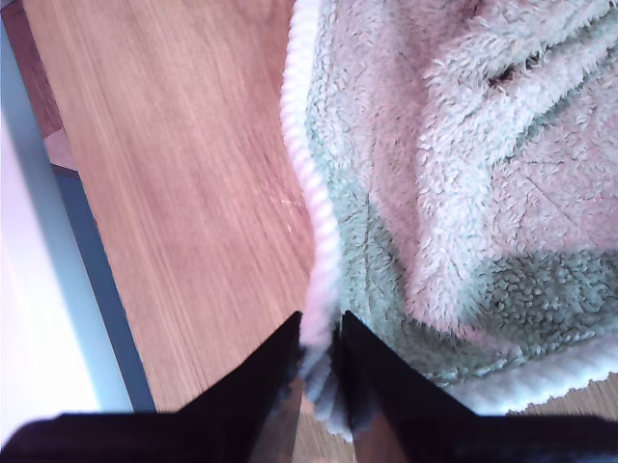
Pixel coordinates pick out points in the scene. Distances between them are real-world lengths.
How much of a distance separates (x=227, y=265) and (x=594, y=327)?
133mm

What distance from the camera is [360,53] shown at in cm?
15.8

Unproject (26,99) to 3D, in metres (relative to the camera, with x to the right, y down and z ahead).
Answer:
(-0.149, -0.069, 0.226)

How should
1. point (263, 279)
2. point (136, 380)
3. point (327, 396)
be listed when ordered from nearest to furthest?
point (327, 396) → point (263, 279) → point (136, 380)

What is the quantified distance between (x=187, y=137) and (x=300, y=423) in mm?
128

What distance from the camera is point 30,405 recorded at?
0.210 metres

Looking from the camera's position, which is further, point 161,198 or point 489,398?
point 161,198

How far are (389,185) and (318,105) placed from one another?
3.9 cm

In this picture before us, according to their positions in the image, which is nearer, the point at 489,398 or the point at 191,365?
the point at 489,398

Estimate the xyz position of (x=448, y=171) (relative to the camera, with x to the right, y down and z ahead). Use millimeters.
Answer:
(44, -21, 144)

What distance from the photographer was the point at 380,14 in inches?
6.17

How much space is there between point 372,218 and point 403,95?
0.147 feet

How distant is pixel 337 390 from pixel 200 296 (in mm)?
98

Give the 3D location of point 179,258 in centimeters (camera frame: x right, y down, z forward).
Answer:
(-5.9, 1.1, 19.0)

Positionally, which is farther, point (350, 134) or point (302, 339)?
point (350, 134)

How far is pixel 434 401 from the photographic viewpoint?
8.1 centimetres

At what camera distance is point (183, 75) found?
19.0 centimetres

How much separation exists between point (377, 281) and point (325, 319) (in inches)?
1.87

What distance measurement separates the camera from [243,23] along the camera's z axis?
0.601ft

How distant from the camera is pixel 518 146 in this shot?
14.3cm

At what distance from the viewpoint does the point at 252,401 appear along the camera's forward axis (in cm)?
8.1

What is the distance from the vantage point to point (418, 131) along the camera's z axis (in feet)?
0.492

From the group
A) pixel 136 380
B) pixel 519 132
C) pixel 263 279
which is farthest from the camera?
pixel 136 380
